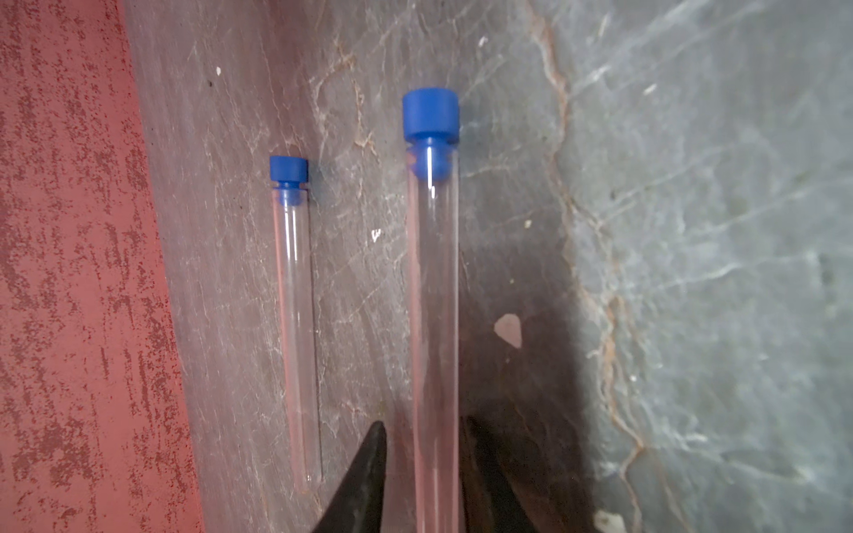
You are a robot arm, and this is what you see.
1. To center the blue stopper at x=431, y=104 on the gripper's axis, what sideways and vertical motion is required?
0.002 m right / 0.088 m up
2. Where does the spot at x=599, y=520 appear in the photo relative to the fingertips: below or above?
below
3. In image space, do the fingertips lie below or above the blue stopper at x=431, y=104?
below
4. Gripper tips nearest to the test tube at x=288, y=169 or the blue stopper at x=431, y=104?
the blue stopper
